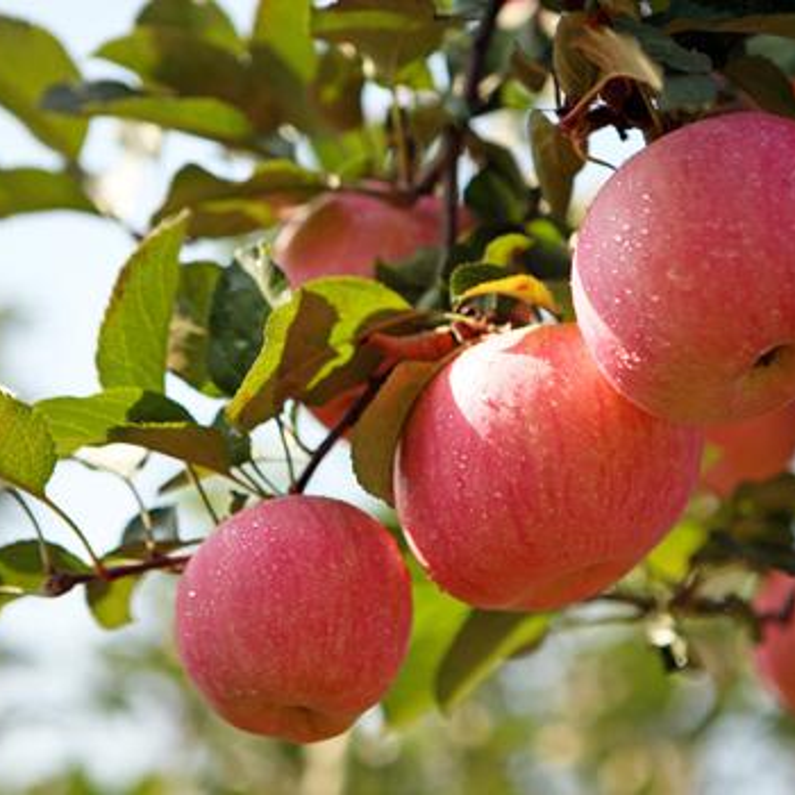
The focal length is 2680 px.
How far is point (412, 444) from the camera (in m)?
0.738
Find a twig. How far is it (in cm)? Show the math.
Location: (114, 573)
Endpoints: (44, 587), (189, 557)
Size in pixels = sqrt((189 - 44)**2 + (587 - 557)**2) = 148 px
Real size ~ 4.3 cm
Depth = focal length * real size / size in pixels = 2680 * 4.3 / 148 = 77.9 cm
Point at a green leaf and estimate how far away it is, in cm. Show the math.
Location: (153, 110)
Endpoints: (48, 91), (253, 130)
Size in pixels = sqrt((253 - 48)**2 + (130 - 91)**2) = 209 px
Real size ~ 7.0 cm
Depth = focal length * real size / size in pixels = 2680 * 7.0 / 209 = 89.8 cm
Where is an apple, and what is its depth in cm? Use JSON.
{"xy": [723, 269], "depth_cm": 66.3}
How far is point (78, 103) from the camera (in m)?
0.890
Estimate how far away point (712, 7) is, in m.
0.720
